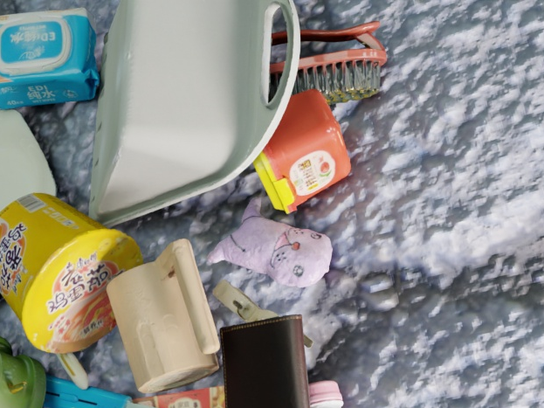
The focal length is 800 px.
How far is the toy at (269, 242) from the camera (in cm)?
73.9
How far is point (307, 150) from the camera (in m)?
0.68
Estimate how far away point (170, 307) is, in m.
0.69
